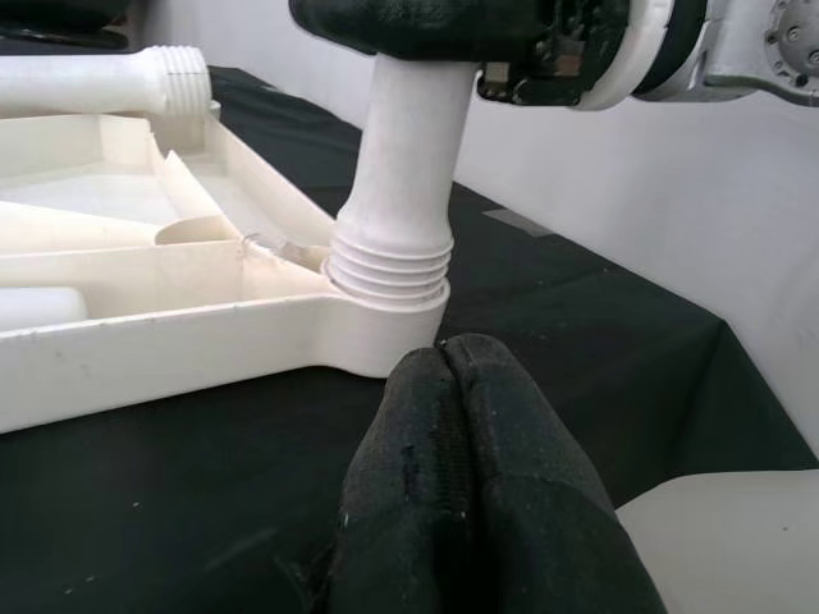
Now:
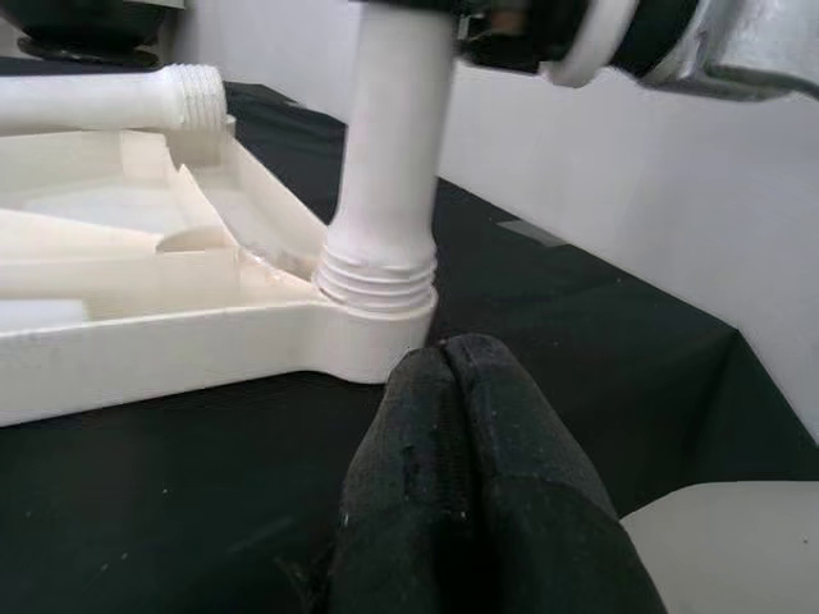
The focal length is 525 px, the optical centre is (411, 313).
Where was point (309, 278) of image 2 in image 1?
[318, 269]
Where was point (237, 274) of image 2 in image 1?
[240, 266]
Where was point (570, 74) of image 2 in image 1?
moved
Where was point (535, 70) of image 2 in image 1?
moved
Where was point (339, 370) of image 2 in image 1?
[354, 365]
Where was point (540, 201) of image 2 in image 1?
[529, 192]
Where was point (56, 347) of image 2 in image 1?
[62, 345]
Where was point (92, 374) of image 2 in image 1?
[99, 372]
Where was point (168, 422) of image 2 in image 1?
[179, 421]
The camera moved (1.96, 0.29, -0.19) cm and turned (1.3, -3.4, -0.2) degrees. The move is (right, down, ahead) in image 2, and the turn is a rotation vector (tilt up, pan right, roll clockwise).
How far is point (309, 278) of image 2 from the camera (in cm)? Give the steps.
Match in image 1: (318, 269)
Lens distortion: small
Corrected for the turn = (318, 269) rotated by (-1.3, 3.4, 0.2) degrees = (350, 281)
Disparity in x = 350 − 309 = 41 px
Pixels from centre = 350 − 411 = -61 px
Depth = (focal length × move right − pixels from centre × move ahead) ÷ disparity = (525 × 1.96 − (-61) × (-0.19)) ÷ 41 = (1029 − 11.59) ÷ 41 = 1017.41 ÷ 41 = 24.8 cm
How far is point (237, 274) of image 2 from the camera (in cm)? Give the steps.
Match in image 1: (240, 266)
Lens distortion: small
Corrected for the turn = (240, 266) rotated by (-1.3, 3.4, 0.2) degrees = (274, 278)
Disparity in x = 274 − 237 = 37 px
Pixels from centre = 274 − 411 = -137 px
Depth = (focal length × move right − pixels from centre × move ahead) ÷ disparity = (525 × 1.96 − (-137) × (-0.19)) ÷ 37 = (1029 − 26.03) ÷ 37 = 1002.97 ÷ 37 = 27.1 cm
